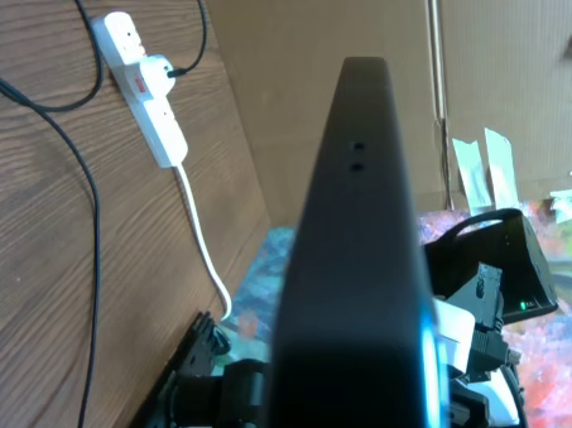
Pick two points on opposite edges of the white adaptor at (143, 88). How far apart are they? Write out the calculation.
True size: about 6.2 cm
Endpoints: (126, 98), (167, 76)
Size in the image = sqrt((167 - 126)^2 + (98 - 76)^2) = 47 px
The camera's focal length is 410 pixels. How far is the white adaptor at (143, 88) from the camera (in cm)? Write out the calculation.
Depth = focal length * true size / size in the image = 410 * 6.2 / 47 = 54.1 cm
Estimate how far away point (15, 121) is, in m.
0.391
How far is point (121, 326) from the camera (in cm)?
49.6
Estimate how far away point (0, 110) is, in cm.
37.7
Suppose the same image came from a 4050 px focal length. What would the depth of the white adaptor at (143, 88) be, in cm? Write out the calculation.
Depth = focal length * true size / size in the image = 4050 * 6.2 / 47 = 534.3 cm
